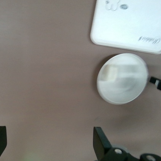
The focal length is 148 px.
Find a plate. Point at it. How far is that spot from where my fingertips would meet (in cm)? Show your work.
Where the fingertips would meet: pixel (49, 135), depth ≈ 16.4 cm
Plate: pixel (126, 82), depth ≈ 59.0 cm
Forward = object depth − fingertip depth = 59.0 − 16.4 = 42.6 cm
Right of the fingertips ≈ 28.0 cm
Down from the fingertips ≈ -5.1 cm
Total distance = √(forward² + right² + down²) = √(42.6² + 28.0² + (-5.1)²) = 51.2 cm
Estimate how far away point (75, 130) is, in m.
0.626
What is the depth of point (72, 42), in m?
0.530
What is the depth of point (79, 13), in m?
0.507
